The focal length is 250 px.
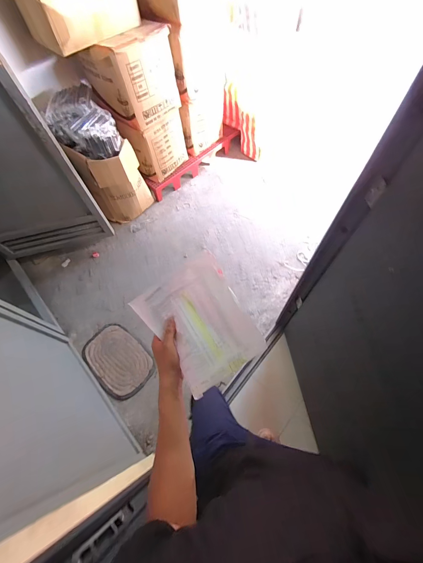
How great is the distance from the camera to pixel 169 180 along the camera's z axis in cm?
218.8

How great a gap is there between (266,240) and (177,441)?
1664 mm

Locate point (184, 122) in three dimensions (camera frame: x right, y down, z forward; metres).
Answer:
(-0.217, -1.272, 1.991)

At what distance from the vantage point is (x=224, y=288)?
612mm

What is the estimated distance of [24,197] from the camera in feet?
5.665

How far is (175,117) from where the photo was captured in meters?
1.892

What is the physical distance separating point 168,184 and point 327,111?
137.8 cm

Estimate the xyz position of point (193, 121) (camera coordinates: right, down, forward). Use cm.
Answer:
(-14.5, -129.9, 201.9)

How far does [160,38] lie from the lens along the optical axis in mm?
1495

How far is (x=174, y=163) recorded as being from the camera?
2.129 metres

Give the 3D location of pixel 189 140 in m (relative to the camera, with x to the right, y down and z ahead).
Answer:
(-0.189, -1.196, 2.119)

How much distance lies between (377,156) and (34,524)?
1067mm

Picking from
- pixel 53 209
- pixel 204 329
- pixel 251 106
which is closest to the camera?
pixel 204 329

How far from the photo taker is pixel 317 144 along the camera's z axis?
2087 millimetres

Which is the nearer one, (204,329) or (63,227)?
(204,329)

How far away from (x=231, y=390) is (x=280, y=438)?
1.128 feet

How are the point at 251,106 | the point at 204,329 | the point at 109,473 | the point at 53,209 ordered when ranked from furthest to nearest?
the point at 251,106 > the point at 53,209 > the point at 109,473 > the point at 204,329

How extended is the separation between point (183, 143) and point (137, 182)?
54.3 cm

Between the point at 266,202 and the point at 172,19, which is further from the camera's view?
the point at 266,202

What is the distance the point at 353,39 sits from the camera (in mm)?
1696

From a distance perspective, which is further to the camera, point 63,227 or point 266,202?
point 266,202

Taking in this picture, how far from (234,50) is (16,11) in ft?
4.916

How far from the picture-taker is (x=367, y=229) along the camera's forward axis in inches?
26.19
